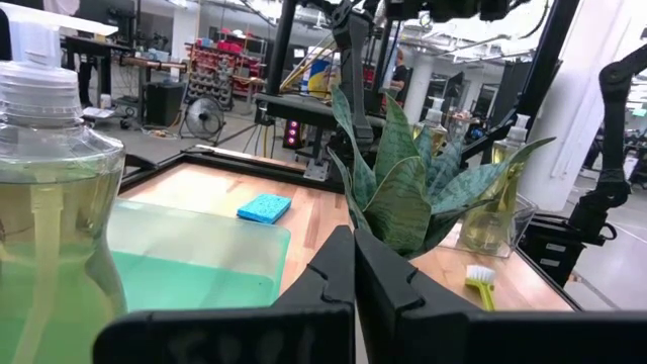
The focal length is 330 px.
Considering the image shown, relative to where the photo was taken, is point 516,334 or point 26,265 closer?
point 516,334

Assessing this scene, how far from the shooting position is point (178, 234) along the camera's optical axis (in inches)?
14.42

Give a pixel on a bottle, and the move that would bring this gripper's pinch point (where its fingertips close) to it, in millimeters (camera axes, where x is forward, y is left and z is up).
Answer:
(51, 202), offset (39, 136, 11)

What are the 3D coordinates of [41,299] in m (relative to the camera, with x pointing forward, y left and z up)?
(0.160, 0.140, -0.057)

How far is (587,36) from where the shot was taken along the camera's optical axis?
2.75m

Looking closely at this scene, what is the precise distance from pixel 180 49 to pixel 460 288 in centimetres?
448.0

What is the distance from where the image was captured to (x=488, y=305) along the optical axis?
16.44 inches

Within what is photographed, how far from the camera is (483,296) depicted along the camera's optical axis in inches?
17.03

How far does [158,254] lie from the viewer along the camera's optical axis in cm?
36.6

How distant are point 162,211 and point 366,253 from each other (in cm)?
35.4

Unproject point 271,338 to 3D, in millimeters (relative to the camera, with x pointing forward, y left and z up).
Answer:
(36, 6, -17)

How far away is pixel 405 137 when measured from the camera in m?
0.27

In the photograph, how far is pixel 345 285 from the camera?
0.07 m

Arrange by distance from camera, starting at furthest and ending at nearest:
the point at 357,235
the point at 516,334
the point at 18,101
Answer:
the point at 18,101 → the point at 357,235 → the point at 516,334

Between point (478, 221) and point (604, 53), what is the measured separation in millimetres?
3214

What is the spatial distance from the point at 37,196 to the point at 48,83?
0.165ft

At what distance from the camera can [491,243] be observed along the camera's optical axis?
58.3 centimetres

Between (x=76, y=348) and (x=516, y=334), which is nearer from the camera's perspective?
(x=516, y=334)
